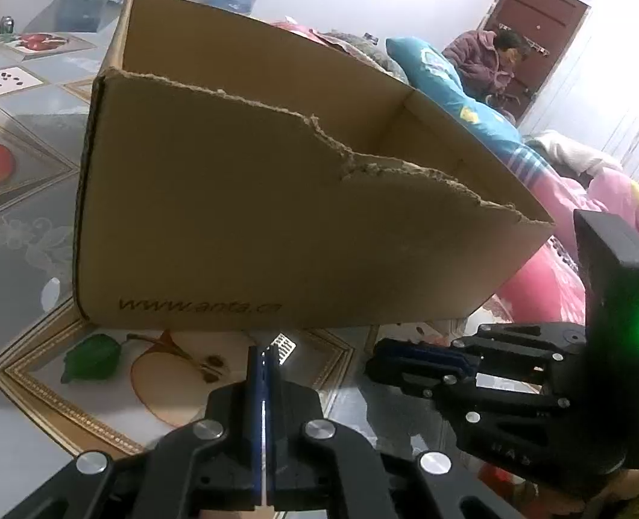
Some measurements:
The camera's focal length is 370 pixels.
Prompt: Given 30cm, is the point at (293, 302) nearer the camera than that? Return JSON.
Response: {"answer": true}

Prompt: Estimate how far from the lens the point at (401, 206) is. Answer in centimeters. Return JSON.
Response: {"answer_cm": 15.1}

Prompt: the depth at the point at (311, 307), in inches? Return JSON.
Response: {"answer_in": 7.5}

